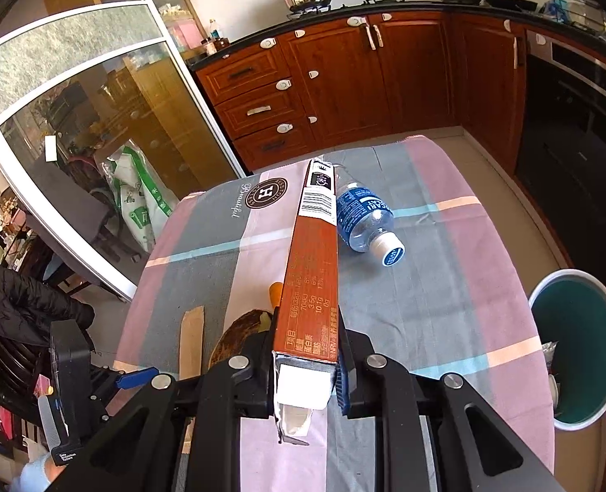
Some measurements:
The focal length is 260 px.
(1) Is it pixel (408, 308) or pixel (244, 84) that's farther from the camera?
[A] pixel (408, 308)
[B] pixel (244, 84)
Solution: B
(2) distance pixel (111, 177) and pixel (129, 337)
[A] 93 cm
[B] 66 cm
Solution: A
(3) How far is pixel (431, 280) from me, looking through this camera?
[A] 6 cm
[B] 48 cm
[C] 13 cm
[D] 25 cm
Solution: D
